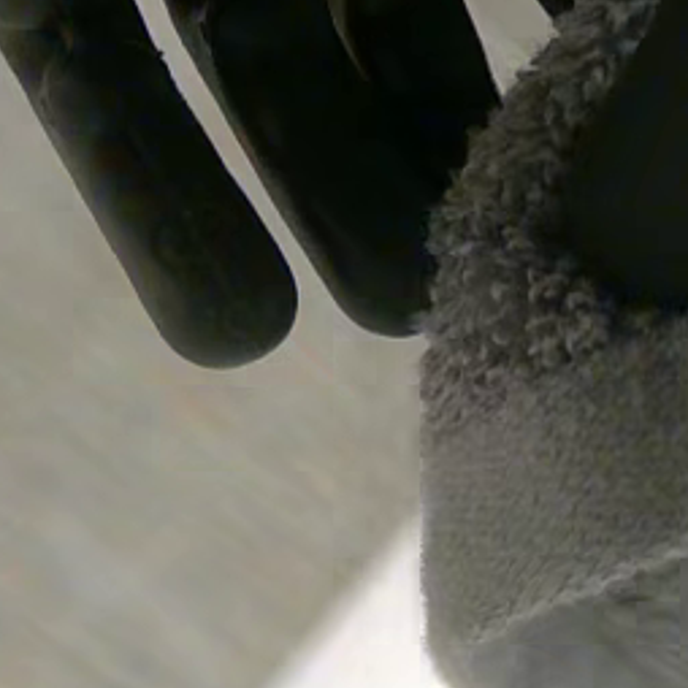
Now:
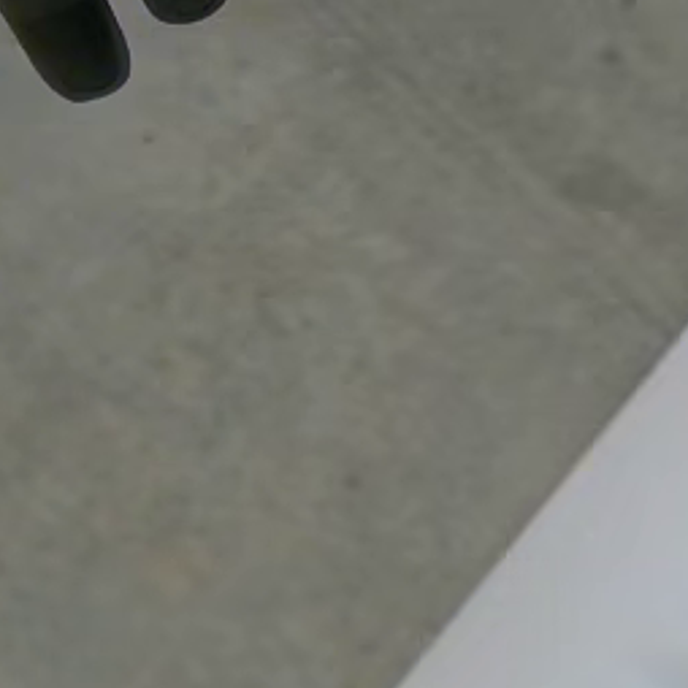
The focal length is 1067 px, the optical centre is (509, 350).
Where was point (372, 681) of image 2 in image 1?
[384, 524]
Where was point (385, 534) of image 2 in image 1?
[396, 396]
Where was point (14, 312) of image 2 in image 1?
[64, 191]
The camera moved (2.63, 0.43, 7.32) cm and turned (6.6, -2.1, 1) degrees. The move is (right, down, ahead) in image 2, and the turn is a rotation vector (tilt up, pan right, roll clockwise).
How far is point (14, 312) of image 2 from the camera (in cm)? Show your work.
Same point in image 1: (64, 191)
Lens distortion: small
With the camera's turn undone = (64, 191) rotated by (-6.6, 2.1, -1) degrees = (112, 324)
Disparity in x = 112 − 14 = 98 px
Pixels from centre = 112 − 509 = -397 px
Depth = (focal length × move right − pixels from centre × move ahead) / disparity = (1067 × 2.63 − (-397) × 7.32) / 98 = (2806.21 − (-2906.04)) / 98 = 5712.25 / 98 = 58.3 cm
